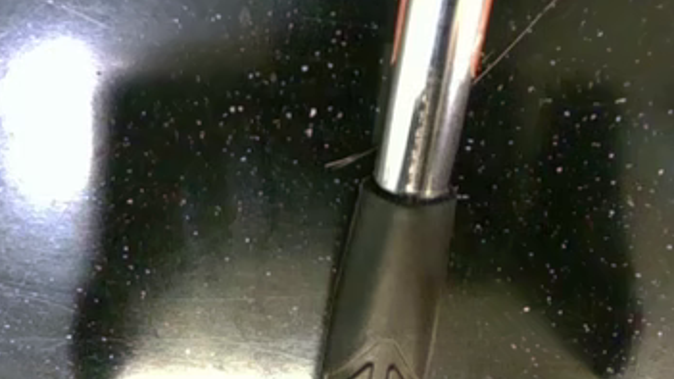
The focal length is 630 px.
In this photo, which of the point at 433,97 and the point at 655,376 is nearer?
the point at 433,97

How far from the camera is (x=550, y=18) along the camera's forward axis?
0.081 metres

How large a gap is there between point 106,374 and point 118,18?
0.191ft

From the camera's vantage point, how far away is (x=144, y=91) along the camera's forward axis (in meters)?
0.087

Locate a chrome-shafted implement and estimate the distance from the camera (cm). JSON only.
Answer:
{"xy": [421, 81], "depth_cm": 7.4}

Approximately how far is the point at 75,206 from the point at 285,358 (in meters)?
0.040

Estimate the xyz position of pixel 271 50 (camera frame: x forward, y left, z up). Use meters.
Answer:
(0.084, 0.008, 0.018)

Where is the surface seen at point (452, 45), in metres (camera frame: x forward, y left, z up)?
(0.073, -0.013, 0.017)

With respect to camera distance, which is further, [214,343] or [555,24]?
[214,343]

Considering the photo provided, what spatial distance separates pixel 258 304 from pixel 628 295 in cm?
5.8

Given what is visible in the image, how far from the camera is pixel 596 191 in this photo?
0.296 ft

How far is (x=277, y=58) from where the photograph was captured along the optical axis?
0.084 metres

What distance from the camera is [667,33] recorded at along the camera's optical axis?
3.20 inches

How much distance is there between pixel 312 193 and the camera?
0.092 metres

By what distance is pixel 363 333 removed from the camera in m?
0.085

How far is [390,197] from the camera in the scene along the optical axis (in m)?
0.080
